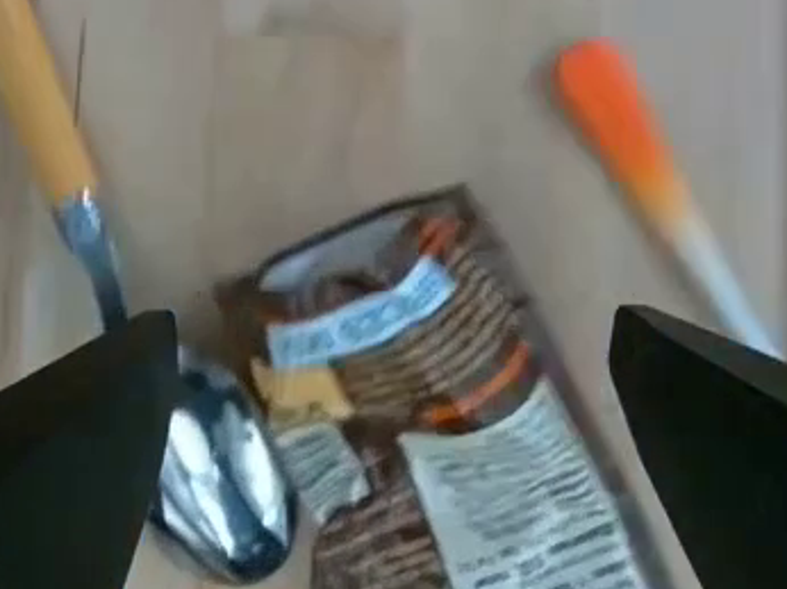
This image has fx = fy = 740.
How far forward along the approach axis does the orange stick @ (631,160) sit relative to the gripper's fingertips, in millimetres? ~65 mm
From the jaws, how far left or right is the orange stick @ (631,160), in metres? right by 0.054 m
